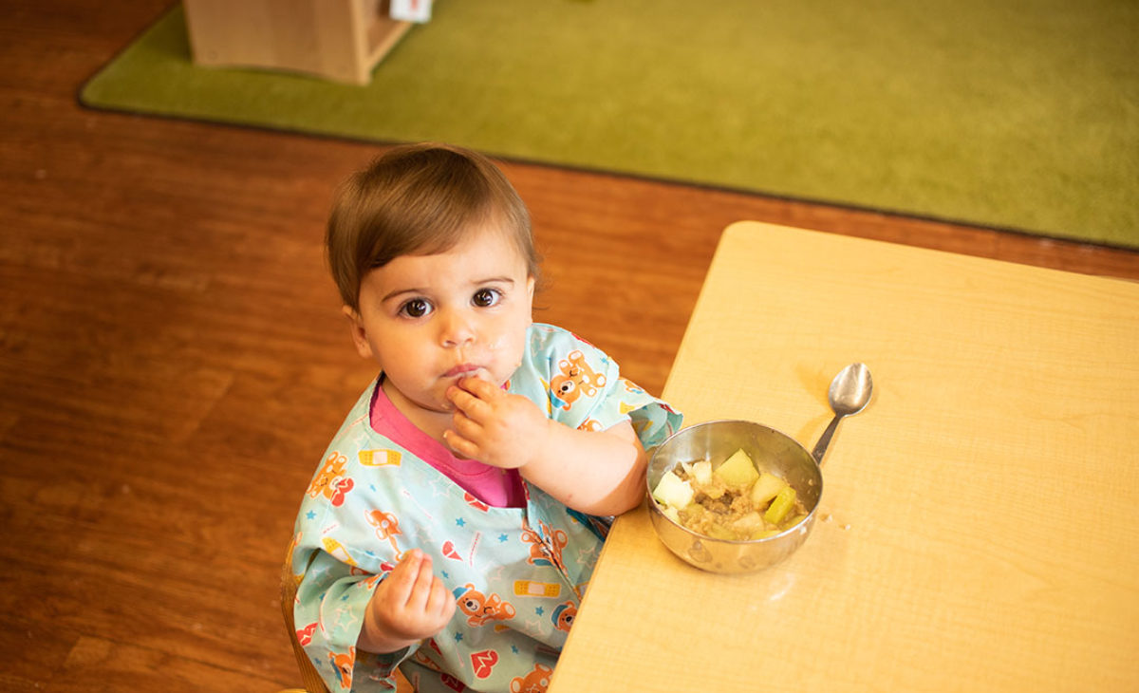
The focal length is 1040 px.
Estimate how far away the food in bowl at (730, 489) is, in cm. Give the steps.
Opposite edges: (662, 515), (791, 485)
Physical size ≈ 10.5 cm
Size in the image = sqrt((791 - 662)^2 + (515 - 485)^2) = 132 px
Distance from the camera = focal length * physical size / size in the image = 1040 * 10.5 / 132 = 82.7 cm
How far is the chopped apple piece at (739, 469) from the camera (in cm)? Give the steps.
Opposite edges: (721, 483), (751, 459)
Physical size ≈ 3.1 cm
Size in the image = sqrt((751 - 721)^2 + (483 - 459)^2) = 38 px
Distance from the camera = focal length * physical size / size in the image = 1040 * 3.1 / 38 = 84.8 cm
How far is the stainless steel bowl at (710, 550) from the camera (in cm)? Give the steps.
Opposite edges: (647, 490), (822, 490)
Physical size ≈ 13.9 cm
Size in the image = 822 - 647 = 175 px
Distance from the camera = focal length * physical size / size in the image = 1040 * 13.9 / 175 = 82.6 cm
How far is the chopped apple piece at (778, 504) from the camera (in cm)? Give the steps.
Opposite edges: (793, 489), (769, 523)
Physical size ≈ 3.2 cm
Size in the image = sqrt((793 - 769)^2 + (523 - 489)^2) = 42 px
Distance from the camera = focal length * physical size / size in the image = 1040 * 3.2 / 42 = 79.2 cm
